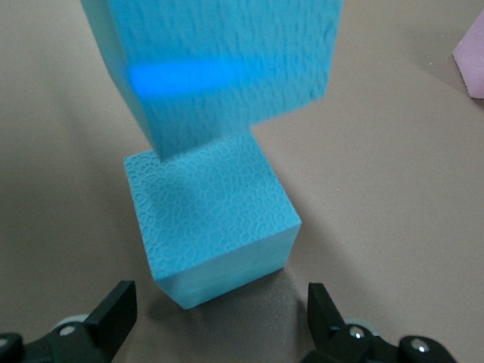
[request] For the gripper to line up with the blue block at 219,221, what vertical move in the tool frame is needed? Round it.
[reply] 5 centimetres up
